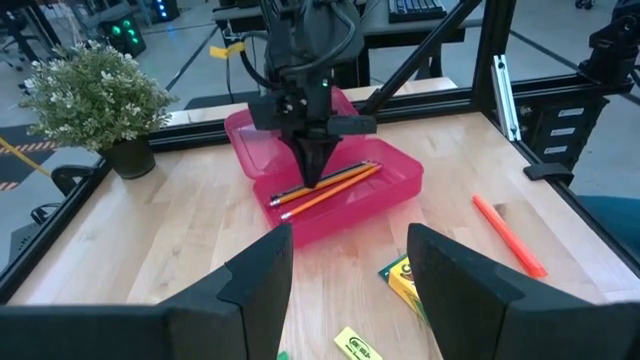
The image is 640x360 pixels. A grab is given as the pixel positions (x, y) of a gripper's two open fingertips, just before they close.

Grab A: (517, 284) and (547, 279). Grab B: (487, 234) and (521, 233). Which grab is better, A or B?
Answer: B

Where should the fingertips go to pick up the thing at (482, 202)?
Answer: [[491, 235], [515, 230]]

